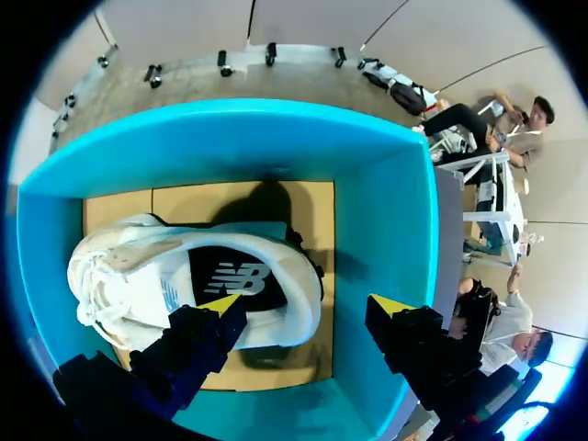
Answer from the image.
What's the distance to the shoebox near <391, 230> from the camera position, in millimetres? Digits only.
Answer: 128
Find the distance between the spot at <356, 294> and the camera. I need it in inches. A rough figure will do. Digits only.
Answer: 7
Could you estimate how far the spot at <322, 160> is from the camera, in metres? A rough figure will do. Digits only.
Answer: 0.14
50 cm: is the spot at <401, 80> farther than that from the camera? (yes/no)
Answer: Yes
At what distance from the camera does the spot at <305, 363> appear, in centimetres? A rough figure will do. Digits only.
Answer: 22
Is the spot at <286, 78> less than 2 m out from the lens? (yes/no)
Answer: Yes
